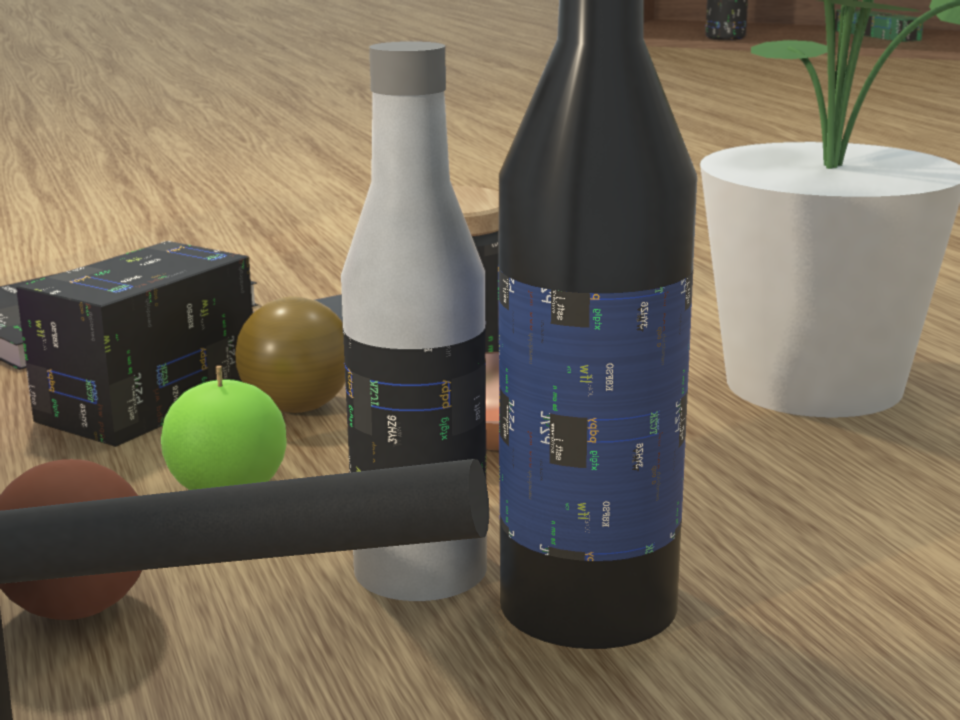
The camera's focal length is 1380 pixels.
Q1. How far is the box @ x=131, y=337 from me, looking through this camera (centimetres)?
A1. approx. 74.8 cm

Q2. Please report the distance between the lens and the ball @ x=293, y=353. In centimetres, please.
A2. approx. 76.0 cm

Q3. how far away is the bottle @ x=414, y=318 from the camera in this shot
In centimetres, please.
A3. approx. 55.1 cm

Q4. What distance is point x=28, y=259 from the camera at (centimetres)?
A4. approx. 111.4 cm

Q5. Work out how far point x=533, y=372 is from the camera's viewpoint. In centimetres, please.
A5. approx. 52.6 cm

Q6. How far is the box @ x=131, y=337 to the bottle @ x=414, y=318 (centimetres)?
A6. approx. 25.6 cm

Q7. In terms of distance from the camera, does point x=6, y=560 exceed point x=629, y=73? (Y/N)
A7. N

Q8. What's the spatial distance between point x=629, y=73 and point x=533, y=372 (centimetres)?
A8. approx. 11.7 cm

